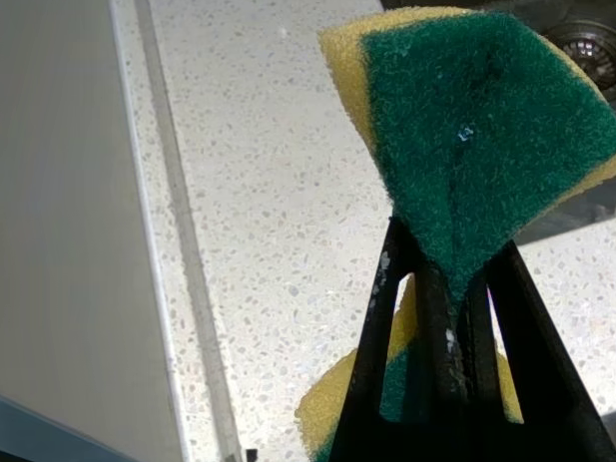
> Is pixel (296, 73) less than 30 cm out from the lens?
Nope.
> How far back from the lens is pixel (22, 119) (cm)?
28.5 cm.
> Pixel (581, 278) is how far from the camera (cm)?
32.6 cm.
> Can you tell how far pixel (128, 184) is from the camera (cm)?
37.3 cm.
> which is nearer, pixel (150, 370) or pixel (80, 68)
Pixel (150, 370).
> Pixel (296, 73) and pixel (88, 256): distance (cm)?
19.6 cm.
> Tell me the distance between the camera and pixel (88, 256). [cm]
29.3 cm.
> Checking: how far is pixel (128, 184) from pixel (581, 278) (cm)?
25.1 cm.
